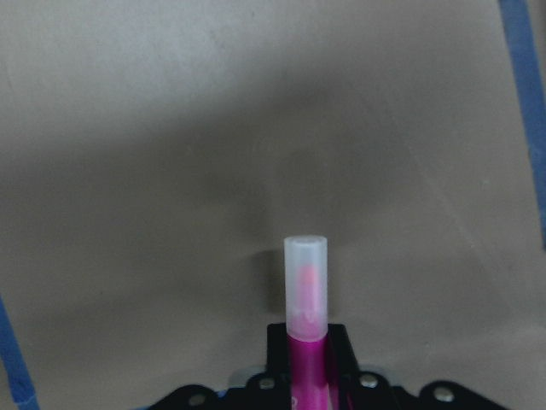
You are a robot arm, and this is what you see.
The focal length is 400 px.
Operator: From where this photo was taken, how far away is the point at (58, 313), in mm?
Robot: 175 millimetres
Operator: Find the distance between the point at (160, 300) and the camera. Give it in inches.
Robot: 6.8 inches
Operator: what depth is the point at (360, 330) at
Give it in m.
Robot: 0.170 metres
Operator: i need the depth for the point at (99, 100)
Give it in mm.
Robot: 161 millimetres
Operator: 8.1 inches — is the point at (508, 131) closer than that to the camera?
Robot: yes
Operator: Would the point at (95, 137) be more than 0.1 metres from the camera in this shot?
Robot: yes
